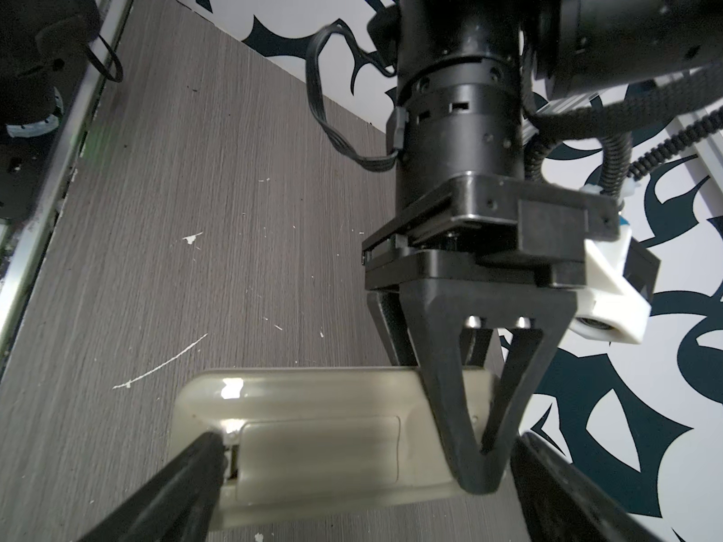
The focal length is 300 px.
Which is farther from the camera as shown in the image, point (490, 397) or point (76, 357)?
point (76, 357)

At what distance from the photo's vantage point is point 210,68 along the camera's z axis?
0.419 meters

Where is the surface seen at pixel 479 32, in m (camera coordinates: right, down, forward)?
(0.050, -0.095, 0.128)

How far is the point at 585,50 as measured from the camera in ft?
0.409

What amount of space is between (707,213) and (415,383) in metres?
0.650

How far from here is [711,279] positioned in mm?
451

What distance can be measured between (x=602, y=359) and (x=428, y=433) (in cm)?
60.1

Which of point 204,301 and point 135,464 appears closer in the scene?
point 135,464

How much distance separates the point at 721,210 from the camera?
45.6cm

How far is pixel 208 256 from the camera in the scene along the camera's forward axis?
1.100 feet

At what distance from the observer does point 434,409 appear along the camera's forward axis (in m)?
0.113

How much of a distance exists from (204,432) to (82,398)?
23.2 centimetres

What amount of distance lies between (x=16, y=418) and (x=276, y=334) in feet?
0.653

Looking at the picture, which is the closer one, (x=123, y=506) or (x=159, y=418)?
(x=123, y=506)

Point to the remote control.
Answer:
[322, 403]

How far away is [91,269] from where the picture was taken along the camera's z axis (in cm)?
27.1

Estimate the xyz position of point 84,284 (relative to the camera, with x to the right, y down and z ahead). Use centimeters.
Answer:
(-23.6, 1.0, 26.5)

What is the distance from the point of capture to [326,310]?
0.405 m
